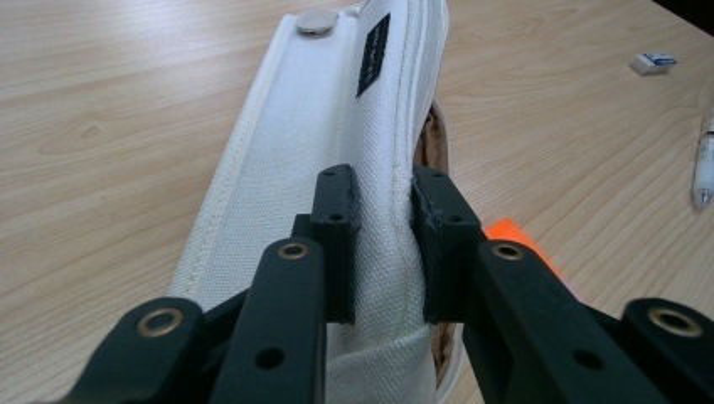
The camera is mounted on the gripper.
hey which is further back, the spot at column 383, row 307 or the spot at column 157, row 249 spot at column 157, row 249
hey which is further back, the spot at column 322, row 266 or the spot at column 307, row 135 spot at column 307, row 135
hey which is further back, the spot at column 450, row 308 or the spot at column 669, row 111 spot at column 669, row 111
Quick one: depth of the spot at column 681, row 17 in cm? 45.5
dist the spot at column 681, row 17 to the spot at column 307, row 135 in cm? 53.6
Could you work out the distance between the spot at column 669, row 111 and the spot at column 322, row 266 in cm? 39.0
